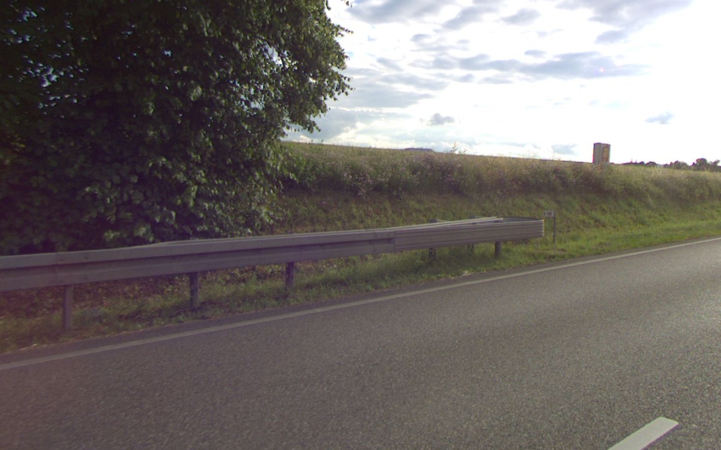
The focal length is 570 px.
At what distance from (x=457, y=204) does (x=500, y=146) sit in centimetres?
435

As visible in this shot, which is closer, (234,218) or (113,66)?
(113,66)

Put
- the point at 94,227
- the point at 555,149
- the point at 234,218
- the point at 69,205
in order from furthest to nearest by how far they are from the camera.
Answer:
the point at 555,149 → the point at 234,218 → the point at 94,227 → the point at 69,205

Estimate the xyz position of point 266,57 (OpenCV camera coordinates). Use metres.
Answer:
(-1.68, -2.88, 10.01)

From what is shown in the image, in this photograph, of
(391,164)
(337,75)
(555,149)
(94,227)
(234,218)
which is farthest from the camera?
(555,149)

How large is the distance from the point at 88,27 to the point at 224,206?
3154 mm

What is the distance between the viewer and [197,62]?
834 cm

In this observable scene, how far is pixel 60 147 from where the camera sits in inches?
297

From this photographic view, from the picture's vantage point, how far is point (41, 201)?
7.58 meters

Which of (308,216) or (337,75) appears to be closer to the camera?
(337,75)

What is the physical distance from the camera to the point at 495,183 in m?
16.6

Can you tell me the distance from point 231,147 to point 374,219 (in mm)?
4194

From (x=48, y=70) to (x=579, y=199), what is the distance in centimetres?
1549

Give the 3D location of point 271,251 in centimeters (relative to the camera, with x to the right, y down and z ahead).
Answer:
(-107, 30, 697)

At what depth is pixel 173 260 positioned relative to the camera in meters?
6.14

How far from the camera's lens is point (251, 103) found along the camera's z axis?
9.21 m

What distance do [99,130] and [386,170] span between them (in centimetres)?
758

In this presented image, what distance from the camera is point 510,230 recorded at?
32.6ft

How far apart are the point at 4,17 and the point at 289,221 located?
577 centimetres

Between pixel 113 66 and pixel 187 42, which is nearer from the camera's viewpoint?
pixel 113 66

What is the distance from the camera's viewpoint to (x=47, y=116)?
7446 mm

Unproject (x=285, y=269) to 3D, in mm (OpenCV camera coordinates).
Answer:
(-1286, 717, 9835)

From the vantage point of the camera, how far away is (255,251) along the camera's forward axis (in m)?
6.87
